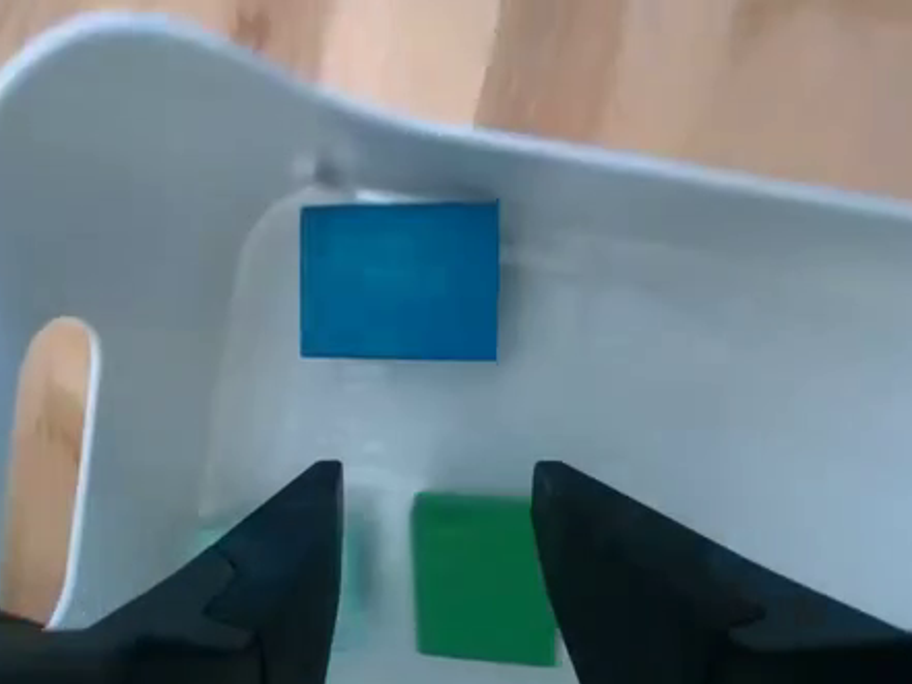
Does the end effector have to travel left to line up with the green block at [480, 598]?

Nope.

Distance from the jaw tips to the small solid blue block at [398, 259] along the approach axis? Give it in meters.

0.034 meters or so.

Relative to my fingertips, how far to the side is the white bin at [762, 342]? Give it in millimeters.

Just about 74 millimeters right.

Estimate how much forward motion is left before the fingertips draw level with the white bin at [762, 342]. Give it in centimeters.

Approx. 4.0 centimeters.

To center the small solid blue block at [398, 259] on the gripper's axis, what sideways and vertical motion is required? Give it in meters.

You'd move 0.005 meters left and 0.033 meters up.

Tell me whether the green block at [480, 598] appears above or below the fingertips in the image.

The green block at [480, 598] appears below the fingertips in the image.

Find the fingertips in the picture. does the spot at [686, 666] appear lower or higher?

In the picture, the spot at [686, 666] appears lower than the fingertips.

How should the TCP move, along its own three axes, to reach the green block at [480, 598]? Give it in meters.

It's 0.014 meters right, 0.038 meters down and 0.023 meters forward in the gripper's frame.

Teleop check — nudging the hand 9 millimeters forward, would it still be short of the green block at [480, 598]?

Yep.

